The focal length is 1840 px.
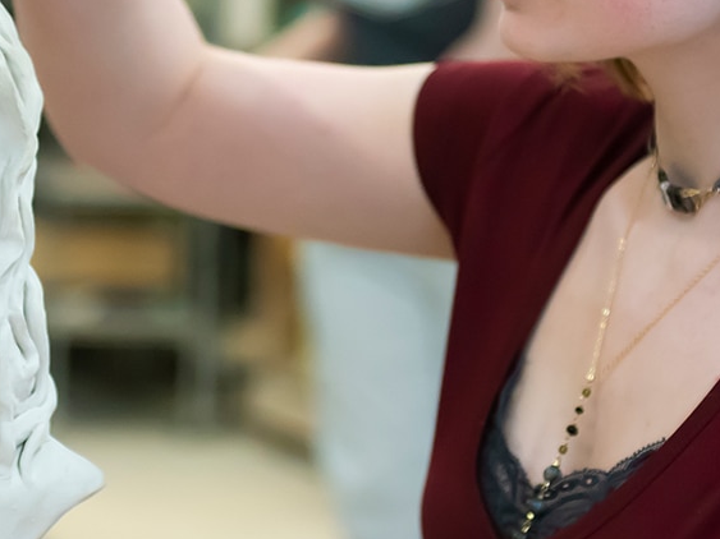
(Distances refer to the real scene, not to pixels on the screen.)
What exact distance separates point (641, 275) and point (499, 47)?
4.25ft

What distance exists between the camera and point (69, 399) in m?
6.39

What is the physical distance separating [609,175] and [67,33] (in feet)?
1.37

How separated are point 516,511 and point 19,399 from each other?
333 millimetres

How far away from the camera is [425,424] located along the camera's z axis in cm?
257

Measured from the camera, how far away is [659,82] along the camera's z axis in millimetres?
1252

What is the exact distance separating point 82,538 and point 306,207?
10.4ft

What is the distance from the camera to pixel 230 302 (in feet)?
22.1

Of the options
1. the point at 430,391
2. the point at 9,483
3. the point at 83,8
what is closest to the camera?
the point at 9,483

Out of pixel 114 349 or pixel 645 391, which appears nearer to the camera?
pixel 645 391

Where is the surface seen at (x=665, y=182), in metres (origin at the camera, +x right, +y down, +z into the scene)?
(0.21, -0.06, 1.30)

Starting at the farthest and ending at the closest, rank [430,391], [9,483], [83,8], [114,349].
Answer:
[114,349] → [430,391] → [83,8] → [9,483]

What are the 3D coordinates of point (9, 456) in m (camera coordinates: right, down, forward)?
(-0.21, 0.11, 1.09)

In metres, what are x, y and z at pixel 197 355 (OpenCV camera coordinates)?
(-0.54, 0.28, 6.06)

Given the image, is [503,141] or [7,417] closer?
[7,417]

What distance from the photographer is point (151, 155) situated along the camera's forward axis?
4.67 ft

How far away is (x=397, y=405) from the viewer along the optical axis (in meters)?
2.57

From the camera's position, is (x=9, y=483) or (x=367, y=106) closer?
(x=9, y=483)

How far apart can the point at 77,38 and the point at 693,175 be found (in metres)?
0.46

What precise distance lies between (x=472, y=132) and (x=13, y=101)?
1.54 ft

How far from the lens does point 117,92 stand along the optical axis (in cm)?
138

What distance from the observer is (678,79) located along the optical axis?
1.24 metres

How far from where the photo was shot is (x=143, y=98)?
54.4 inches
